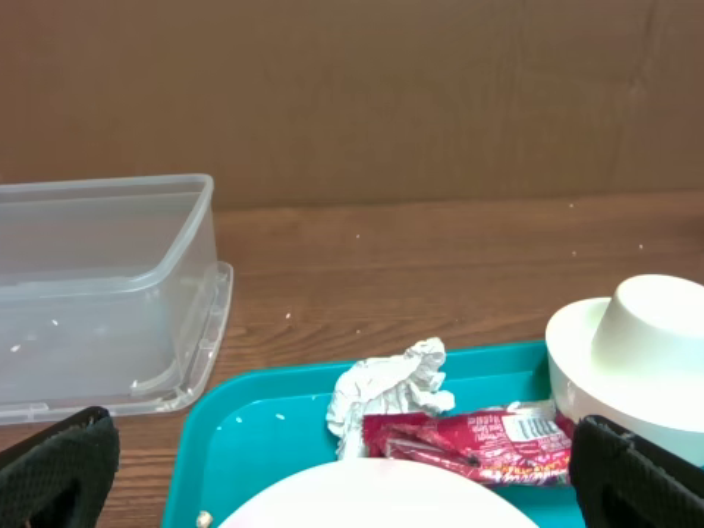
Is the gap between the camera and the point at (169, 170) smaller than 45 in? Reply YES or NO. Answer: YES
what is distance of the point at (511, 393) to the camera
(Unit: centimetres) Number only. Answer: 32.4
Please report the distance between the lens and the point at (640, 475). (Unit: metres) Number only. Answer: 0.075
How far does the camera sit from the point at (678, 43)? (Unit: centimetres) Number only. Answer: 53.5
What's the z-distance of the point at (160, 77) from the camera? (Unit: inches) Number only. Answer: 21.1
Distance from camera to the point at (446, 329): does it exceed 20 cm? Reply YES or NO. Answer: YES
